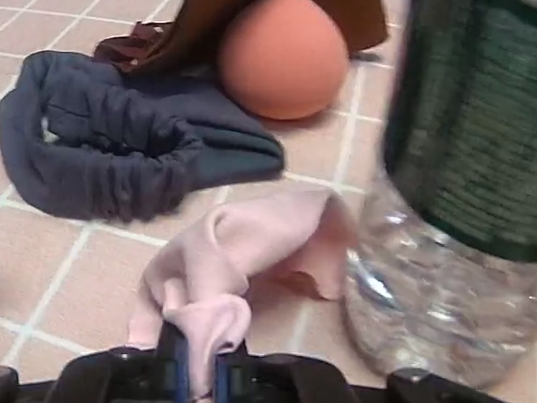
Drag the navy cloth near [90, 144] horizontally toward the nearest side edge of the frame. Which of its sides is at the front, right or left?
left
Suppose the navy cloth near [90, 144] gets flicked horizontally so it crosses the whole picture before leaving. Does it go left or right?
right
